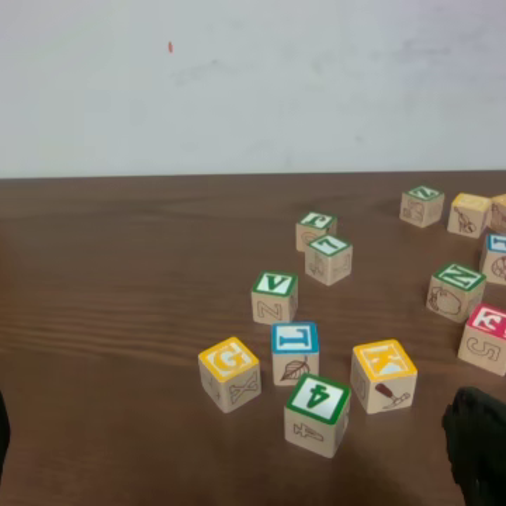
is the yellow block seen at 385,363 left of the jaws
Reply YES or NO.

NO

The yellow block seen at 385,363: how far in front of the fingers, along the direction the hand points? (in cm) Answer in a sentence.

Projected onto the approach axis, the distance from the fingertips to the yellow block seen at 385,363 comes to 15 centimeters.

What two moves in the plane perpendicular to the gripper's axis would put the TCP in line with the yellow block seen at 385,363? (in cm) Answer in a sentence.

The sideways and vertical offset from the gripper's axis to the yellow block seen at 385,363 is 10 centimeters right and 11 centimeters down.

